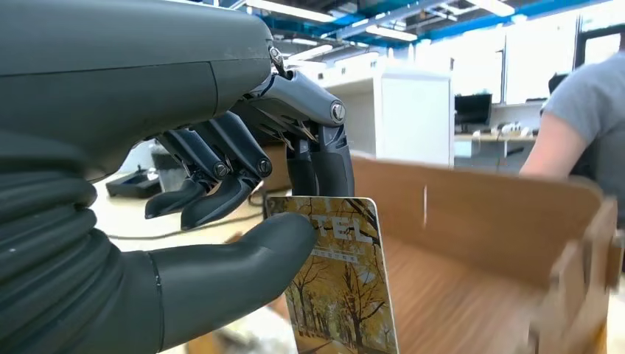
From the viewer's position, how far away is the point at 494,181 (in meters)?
0.180

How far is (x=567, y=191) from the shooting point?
0.503ft

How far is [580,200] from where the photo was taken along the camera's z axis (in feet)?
0.494

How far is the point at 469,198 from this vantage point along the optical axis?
19.3 cm

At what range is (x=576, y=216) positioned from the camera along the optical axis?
15.3 centimetres
